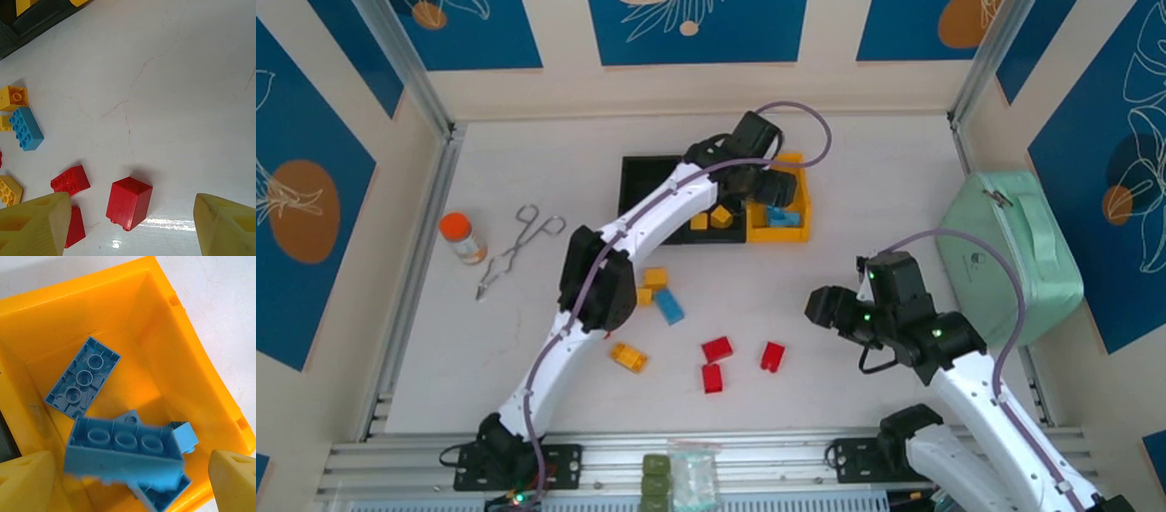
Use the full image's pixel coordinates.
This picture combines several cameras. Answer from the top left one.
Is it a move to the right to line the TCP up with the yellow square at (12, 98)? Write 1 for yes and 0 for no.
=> 0
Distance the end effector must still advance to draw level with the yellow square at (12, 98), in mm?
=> 241 mm
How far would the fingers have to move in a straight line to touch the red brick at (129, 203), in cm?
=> 11.4 cm
